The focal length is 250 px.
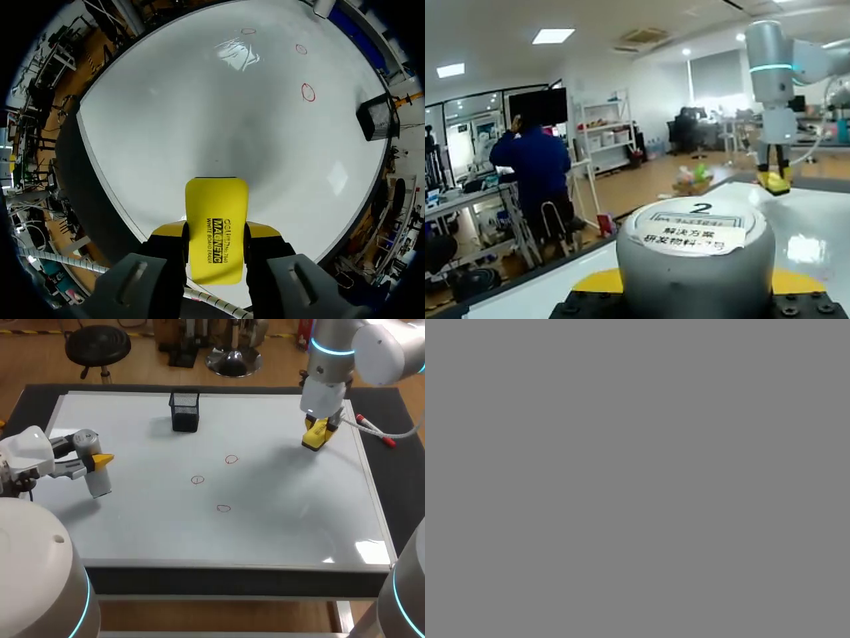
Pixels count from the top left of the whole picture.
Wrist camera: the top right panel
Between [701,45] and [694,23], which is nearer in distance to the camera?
[694,23]

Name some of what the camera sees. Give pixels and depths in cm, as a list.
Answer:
- probe [694,280]: 5.9 cm

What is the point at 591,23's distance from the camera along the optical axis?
3.36 metres

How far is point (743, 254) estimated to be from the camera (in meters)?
0.06

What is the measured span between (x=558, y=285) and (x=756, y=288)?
1.462 feet

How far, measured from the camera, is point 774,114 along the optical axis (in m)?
0.47

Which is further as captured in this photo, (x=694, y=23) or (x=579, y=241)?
(x=694, y=23)

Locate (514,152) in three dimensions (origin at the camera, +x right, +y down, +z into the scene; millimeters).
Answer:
(-837, -45, 1505)

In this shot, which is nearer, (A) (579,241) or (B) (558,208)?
(B) (558,208)

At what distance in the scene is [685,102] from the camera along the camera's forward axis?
243.53 inches

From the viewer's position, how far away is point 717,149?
5.47 meters

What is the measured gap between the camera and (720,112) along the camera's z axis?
5.51 metres

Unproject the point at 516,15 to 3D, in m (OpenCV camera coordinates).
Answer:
(-1.740, -1.827, 2.575)

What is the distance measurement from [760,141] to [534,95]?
7.335 ft

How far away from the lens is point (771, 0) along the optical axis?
8.674 feet

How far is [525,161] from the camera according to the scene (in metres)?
1.53

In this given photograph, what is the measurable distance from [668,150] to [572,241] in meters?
4.40

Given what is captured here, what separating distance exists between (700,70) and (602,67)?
237.9cm
